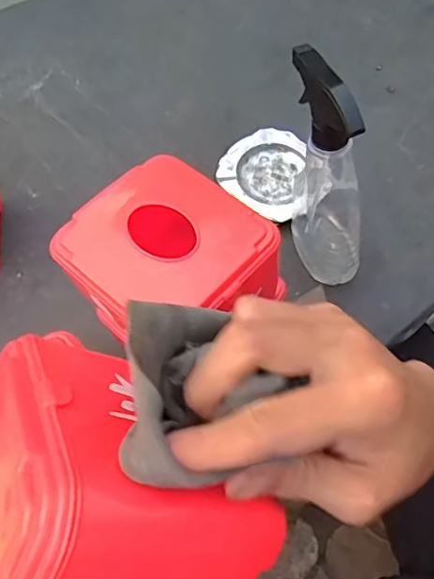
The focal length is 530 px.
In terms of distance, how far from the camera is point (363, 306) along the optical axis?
1.740ft

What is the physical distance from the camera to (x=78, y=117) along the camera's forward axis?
68.9cm

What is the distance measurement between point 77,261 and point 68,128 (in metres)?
0.380

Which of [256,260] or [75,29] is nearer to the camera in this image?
[256,260]

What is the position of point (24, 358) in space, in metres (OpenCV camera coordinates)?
(-0.073, 0.026, 0.215)

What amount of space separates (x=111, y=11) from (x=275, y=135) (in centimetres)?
38.6

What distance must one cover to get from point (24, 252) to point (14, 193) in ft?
0.279

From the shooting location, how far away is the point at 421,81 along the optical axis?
670mm

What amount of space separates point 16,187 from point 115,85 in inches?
7.70

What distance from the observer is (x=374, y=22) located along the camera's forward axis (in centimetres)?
75.1

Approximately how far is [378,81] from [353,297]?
33.5cm

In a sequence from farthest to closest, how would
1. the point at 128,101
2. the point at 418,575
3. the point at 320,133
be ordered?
the point at 128,101 > the point at 418,575 > the point at 320,133

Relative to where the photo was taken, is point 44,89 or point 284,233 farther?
point 44,89

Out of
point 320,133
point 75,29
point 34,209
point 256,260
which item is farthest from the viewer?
point 75,29

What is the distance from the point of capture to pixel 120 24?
30.77 inches

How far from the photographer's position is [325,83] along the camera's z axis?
0.373 meters

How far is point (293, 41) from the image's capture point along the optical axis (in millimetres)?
743

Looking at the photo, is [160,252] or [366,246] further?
[366,246]

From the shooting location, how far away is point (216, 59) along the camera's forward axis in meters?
0.727

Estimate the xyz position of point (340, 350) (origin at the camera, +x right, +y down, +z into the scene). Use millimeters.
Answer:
(45, 22, 190)

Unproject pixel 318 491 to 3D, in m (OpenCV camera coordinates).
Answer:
(0.038, 0.073, 0.192)

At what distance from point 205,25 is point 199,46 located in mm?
52

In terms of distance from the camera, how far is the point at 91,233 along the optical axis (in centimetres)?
36.8
